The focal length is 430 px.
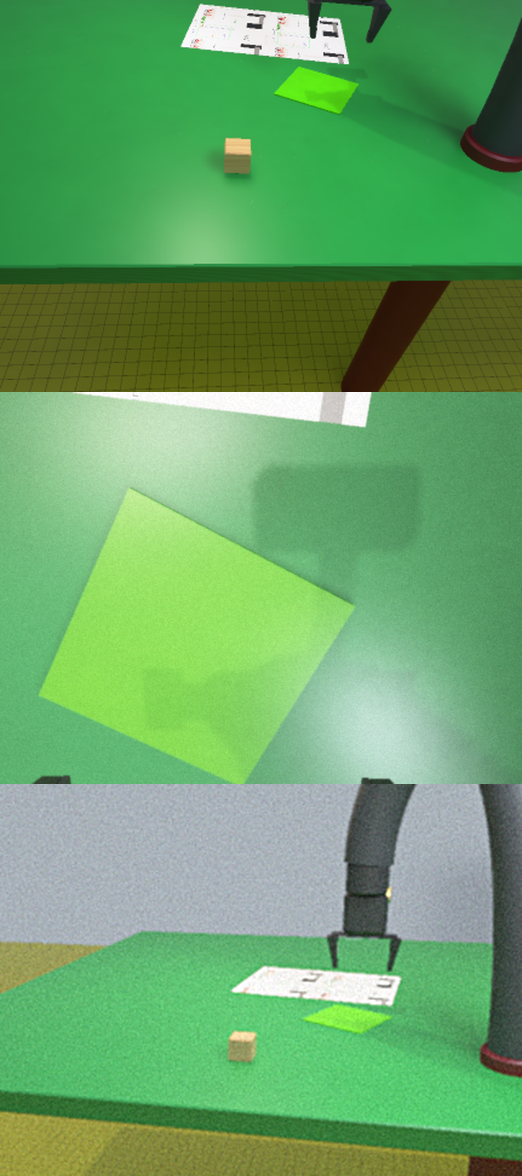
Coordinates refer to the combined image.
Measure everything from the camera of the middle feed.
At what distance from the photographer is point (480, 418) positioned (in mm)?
167

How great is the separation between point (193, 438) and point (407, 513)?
0.09 meters

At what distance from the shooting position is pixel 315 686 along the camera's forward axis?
7.85 inches

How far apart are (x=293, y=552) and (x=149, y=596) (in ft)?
0.21

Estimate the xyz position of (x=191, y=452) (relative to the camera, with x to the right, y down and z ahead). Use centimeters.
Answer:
(-2.7, -5.4, 17.1)

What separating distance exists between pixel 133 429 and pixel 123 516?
3.4cm

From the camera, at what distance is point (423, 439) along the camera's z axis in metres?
0.17

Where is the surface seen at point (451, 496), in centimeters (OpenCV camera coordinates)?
(7.7, -3.7, 17.6)

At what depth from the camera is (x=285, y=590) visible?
18.4cm

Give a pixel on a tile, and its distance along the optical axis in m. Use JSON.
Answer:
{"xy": [191, 640], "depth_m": 0.191}

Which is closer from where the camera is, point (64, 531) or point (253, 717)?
point (64, 531)

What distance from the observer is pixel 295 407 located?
0.545 feet

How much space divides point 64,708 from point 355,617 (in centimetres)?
14.2

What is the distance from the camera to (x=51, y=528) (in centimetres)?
17.9

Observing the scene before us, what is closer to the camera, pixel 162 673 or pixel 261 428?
pixel 261 428

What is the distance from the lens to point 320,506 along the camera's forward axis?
177 mm

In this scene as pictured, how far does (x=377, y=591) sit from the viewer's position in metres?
0.19
